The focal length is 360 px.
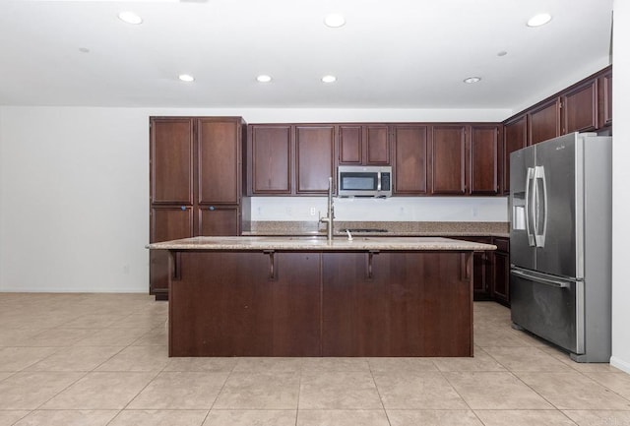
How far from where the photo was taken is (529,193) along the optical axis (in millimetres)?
3254

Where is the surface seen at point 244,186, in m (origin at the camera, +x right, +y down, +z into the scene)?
(-0.97, -0.37, 4.96)

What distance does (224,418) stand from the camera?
1974 mm

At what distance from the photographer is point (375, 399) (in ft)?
7.15

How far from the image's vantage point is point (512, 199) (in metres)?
3.67

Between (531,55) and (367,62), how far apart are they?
1595 millimetres

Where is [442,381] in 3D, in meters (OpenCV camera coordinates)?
(0.86, 1.14, 2.43)

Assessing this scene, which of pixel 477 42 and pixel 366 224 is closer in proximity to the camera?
pixel 477 42

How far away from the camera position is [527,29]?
301 centimetres

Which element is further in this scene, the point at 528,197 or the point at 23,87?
the point at 23,87

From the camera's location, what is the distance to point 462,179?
5.00 m

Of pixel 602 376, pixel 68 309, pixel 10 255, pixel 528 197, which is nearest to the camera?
pixel 602 376

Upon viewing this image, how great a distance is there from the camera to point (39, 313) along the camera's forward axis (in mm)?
4168

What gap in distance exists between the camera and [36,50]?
11.4ft

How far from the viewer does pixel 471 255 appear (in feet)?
9.15

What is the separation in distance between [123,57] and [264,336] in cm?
306

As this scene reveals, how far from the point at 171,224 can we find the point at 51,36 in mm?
2400

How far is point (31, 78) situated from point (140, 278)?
2897 mm

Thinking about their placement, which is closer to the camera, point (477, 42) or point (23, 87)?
point (477, 42)

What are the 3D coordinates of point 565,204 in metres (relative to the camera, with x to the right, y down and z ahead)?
(2.01, -0.07, 2.87)

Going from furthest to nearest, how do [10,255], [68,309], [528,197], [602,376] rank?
1. [10,255]
2. [68,309]
3. [528,197]
4. [602,376]

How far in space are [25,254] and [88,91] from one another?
8.72 feet

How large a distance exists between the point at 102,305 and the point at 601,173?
5.44m
